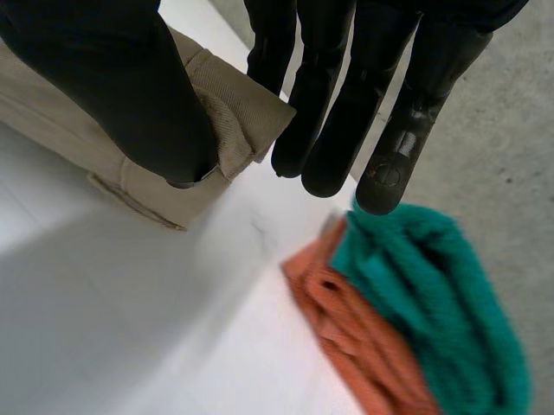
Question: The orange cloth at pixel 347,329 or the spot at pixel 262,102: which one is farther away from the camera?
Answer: The orange cloth at pixel 347,329.

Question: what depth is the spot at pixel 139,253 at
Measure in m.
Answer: 0.209 m.

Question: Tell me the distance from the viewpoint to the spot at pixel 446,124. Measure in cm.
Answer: 58.1 cm.

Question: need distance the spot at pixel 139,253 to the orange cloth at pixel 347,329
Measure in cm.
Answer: 16.9 cm.

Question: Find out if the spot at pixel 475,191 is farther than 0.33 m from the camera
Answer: Yes.

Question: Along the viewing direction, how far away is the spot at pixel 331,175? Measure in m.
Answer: 0.133 m.

